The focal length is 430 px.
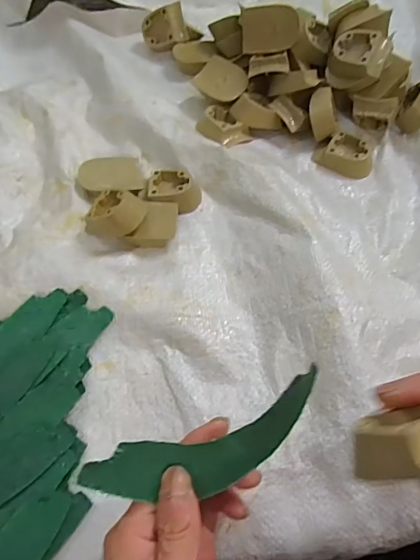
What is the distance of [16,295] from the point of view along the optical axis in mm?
341

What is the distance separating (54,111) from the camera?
44.3cm

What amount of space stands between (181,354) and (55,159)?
23.5 centimetres

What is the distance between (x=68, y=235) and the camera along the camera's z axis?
375mm

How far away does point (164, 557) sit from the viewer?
0.621 ft

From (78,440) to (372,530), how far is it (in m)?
0.202

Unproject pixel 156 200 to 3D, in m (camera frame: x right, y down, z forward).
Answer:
(-0.048, -0.071, 0.382)

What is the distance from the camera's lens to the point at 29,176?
1.349 feet

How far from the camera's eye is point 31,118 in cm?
44.3

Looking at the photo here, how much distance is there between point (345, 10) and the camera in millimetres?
435

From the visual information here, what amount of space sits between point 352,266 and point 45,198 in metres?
0.285

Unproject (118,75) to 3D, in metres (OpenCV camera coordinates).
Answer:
(-0.097, -0.217, 0.456)

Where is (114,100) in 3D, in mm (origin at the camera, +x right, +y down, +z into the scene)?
(-99, -186, 443)

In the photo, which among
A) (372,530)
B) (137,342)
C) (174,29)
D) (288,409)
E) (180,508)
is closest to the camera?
(180,508)

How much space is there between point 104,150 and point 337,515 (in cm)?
37.9

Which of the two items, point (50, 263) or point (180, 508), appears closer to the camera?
point (180, 508)

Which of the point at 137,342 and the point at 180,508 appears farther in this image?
the point at 137,342

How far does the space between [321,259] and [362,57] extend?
0.710 ft

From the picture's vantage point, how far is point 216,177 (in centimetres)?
40.3

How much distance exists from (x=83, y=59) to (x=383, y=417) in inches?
18.98

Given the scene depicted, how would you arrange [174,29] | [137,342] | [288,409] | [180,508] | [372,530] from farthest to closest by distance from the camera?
[174,29] > [137,342] > [372,530] > [288,409] > [180,508]

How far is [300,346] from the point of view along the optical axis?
32.2 cm

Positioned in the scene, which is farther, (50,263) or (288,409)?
(50,263)
